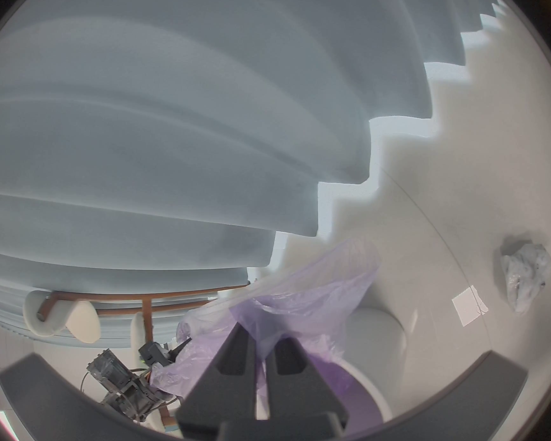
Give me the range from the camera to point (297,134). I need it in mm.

Looks like 233mm.

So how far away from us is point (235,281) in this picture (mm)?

Maybe 575mm.

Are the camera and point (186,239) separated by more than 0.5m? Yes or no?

no

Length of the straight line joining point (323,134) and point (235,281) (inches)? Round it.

About 21in apart.

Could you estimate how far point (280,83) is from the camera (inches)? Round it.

6in or so.

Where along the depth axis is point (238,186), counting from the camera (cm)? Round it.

Close to 25cm.

